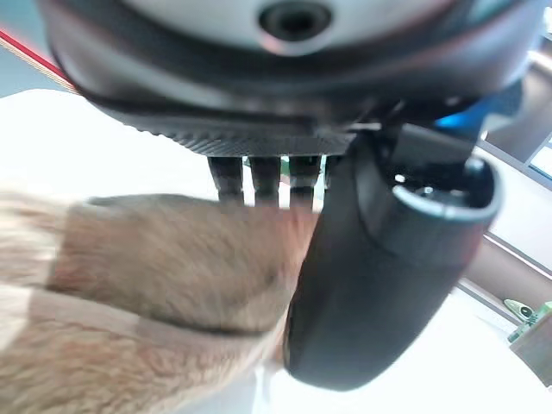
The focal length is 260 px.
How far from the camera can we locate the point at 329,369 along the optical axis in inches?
3.14

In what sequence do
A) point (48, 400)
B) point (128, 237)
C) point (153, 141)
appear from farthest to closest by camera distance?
1. point (153, 141)
2. point (128, 237)
3. point (48, 400)

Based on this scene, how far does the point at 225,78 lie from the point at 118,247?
77 mm

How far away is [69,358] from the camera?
76 mm

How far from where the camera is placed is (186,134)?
0.064 meters

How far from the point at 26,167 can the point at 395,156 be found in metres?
0.153

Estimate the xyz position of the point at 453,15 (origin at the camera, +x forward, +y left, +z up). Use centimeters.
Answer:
(4.0, -2.5, 3.1)

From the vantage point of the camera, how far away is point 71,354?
0.077 meters

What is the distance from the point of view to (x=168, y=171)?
0.524 feet

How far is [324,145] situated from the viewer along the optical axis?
71mm

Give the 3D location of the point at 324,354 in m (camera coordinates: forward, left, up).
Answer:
(0.077, -0.011, -0.040)

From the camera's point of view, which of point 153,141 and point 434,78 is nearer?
point 434,78

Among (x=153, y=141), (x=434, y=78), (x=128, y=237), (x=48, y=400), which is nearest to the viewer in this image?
(x=434, y=78)

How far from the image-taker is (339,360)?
0.252 ft

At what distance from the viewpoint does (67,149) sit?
0.139 meters

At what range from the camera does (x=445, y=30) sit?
0.131 feet

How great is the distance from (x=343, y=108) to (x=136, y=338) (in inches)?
3.57

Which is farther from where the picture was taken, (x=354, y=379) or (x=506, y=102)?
(x=354, y=379)

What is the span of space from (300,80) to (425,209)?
0.033m

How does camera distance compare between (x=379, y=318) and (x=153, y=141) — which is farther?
(x=153, y=141)

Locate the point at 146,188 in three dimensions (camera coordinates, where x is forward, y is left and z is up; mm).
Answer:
(133, 73, 15)
